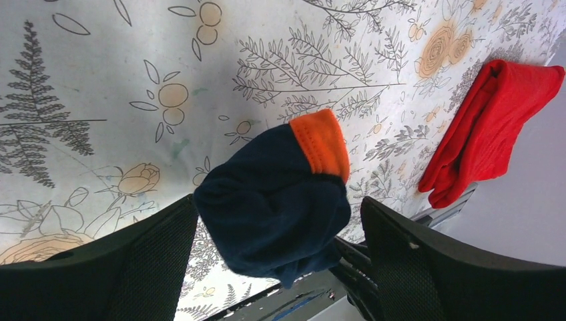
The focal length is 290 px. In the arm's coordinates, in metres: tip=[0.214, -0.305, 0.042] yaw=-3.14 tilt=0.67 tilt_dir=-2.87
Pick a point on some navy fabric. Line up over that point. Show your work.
Navy fabric: at (273, 207)
Going straight down, the gripper lands at: (280, 199)
Gap right in the picture ≈ -0.017 m
Gap up in the picture ≈ 0.023 m (measured parallel to the ground, though from here the point appears below the landing spot)
Picture right, in the arm's axes = (cos(yaw), sin(yaw)) = (cos(-3.14), sin(-3.14)) = (-1.000, -0.002)
Picture up, in the arm's axes = (-sin(yaw), cos(yaw)) = (0.002, -1.000)
Move = gap right × picture right + gap up × picture up = -0.017 × (-1.000, -0.002) + 0.023 × (0.002, -1.000) = (0.017, -0.023) m
Target = tip + move = (0.214, -0.305) + (0.017, -0.023) = (0.231, -0.328) m
Distance to move = √(0.017² + (-0.023)²) = 0.029 m
Lined up before the move (within 0.02 m)? 0.029 ≥ 0.02, so no
